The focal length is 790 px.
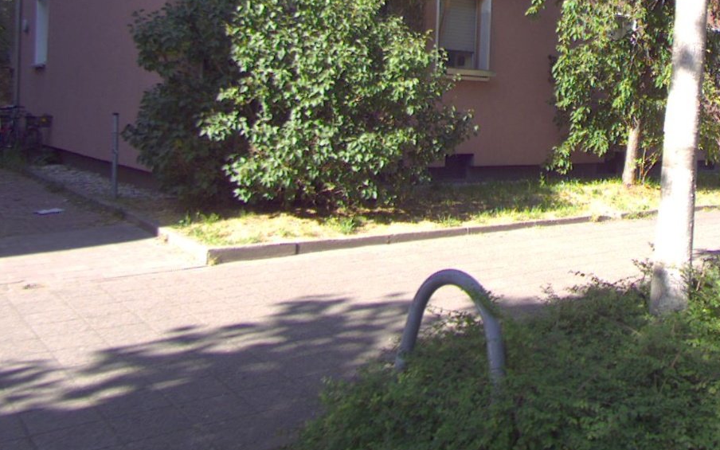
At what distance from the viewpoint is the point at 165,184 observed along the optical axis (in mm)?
8937

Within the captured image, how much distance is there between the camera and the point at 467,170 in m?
13.0

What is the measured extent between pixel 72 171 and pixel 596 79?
8478 mm

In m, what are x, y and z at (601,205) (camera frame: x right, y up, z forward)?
(3.15, 0.22, 10.06)

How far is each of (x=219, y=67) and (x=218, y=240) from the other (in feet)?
7.96

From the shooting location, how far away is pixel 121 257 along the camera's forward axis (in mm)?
7419

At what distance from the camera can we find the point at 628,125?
12.2m

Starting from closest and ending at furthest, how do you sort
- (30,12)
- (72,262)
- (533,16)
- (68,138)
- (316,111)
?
1. (72,262)
2. (316,111)
3. (533,16)
4. (68,138)
5. (30,12)

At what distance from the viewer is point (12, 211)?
391 inches

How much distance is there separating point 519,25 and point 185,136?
6.52m

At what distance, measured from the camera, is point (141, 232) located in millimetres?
8456

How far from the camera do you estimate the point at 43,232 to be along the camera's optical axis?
8.59 m

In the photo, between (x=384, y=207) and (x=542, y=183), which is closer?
(x=384, y=207)

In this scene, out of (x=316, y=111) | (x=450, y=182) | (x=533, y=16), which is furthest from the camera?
(x=533, y=16)

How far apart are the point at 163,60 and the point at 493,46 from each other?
204 inches

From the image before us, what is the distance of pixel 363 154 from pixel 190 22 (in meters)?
2.32

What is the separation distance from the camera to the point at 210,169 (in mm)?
8985

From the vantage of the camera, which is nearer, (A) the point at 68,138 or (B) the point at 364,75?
(B) the point at 364,75

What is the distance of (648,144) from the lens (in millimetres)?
13035

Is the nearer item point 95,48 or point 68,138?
point 95,48

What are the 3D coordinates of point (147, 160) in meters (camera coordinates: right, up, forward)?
(-2.20, 0.69, 8.95)

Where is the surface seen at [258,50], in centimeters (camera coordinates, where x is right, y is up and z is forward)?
(-104, 176, 846)

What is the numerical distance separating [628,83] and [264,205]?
5.60m
